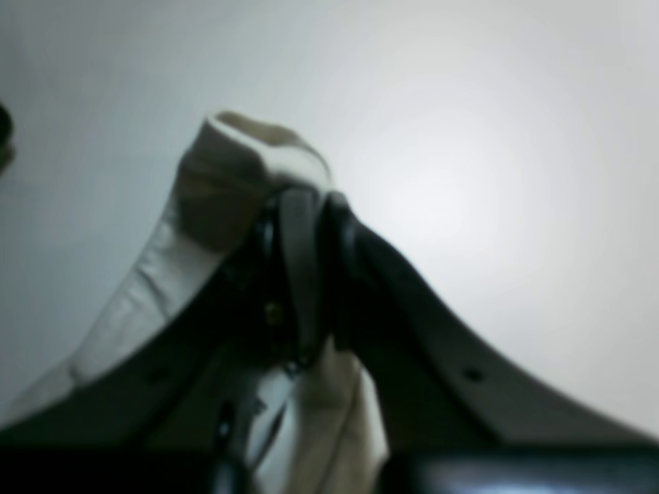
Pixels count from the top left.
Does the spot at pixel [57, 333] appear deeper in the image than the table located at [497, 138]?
No
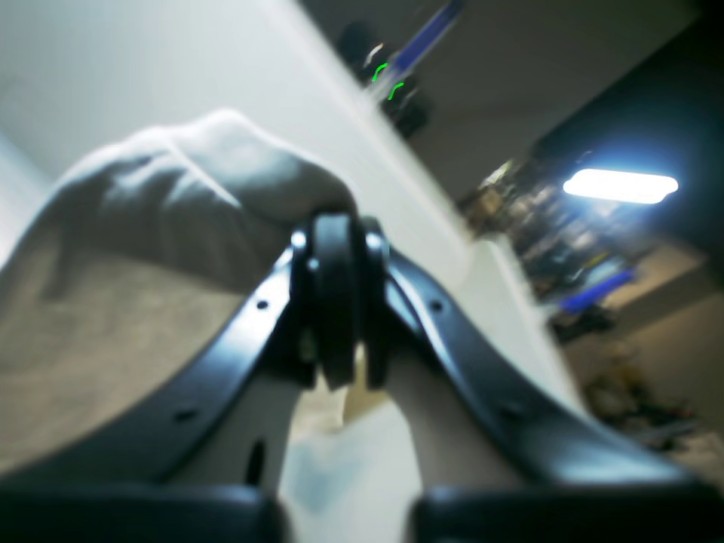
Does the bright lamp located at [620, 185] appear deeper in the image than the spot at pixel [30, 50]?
Yes
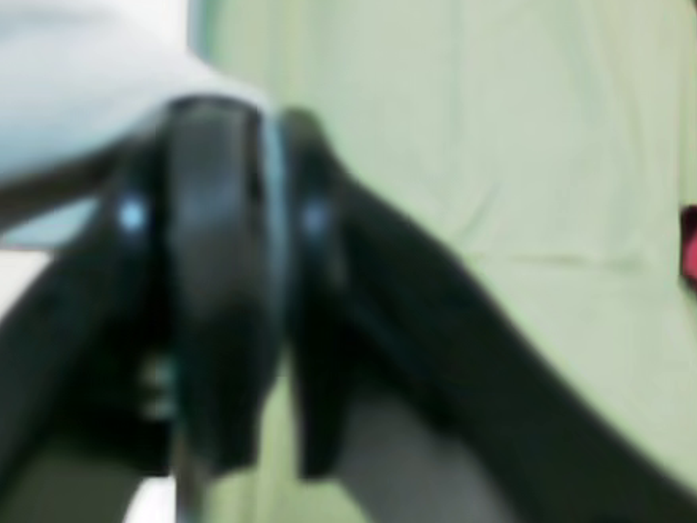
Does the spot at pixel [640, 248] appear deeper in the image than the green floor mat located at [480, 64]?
Yes
